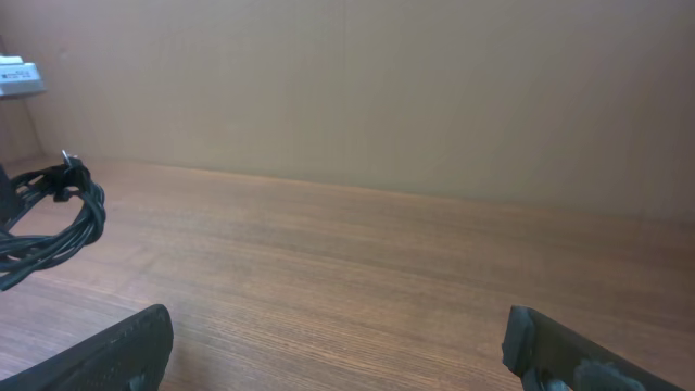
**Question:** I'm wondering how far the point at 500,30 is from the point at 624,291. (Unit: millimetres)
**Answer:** Straight line: 374 millimetres.

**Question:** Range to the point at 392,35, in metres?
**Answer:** Somewhere near 0.549 metres.

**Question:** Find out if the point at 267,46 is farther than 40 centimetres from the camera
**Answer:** yes

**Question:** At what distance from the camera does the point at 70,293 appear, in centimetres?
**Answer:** Looks like 39.6 centimetres.

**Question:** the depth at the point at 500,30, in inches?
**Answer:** 19.9 inches, roughly.

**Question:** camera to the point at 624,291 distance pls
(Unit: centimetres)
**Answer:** About 38.4 centimetres.

